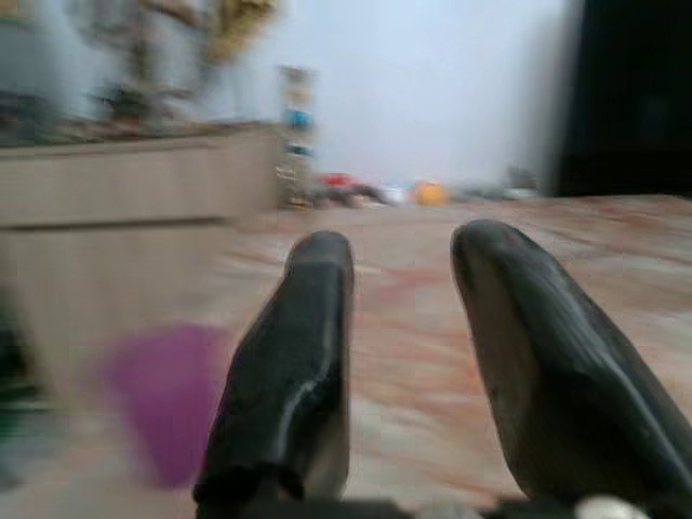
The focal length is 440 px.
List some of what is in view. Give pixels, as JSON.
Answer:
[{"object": "cup", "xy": [168, 394]}]

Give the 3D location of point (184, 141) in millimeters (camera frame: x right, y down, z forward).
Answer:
(-304, -211, 806)

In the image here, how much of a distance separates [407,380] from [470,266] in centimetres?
25.2

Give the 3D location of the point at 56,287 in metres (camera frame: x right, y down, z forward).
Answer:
(-0.618, 0.069, 0.918)

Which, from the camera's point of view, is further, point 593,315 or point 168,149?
point 168,149

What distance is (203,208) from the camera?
853 mm

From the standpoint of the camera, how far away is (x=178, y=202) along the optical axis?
33.39 inches

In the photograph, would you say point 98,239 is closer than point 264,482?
No

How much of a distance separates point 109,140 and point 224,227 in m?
0.272

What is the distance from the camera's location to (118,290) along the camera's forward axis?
36.22 inches

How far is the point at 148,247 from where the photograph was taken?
0.882 metres

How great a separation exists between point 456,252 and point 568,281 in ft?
0.106

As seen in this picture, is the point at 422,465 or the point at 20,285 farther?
the point at 20,285

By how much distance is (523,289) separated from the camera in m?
0.069

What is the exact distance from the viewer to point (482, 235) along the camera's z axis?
90 millimetres

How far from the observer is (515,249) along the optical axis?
0.080 m

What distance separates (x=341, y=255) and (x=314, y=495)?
0.042 metres

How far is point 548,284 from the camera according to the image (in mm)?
69
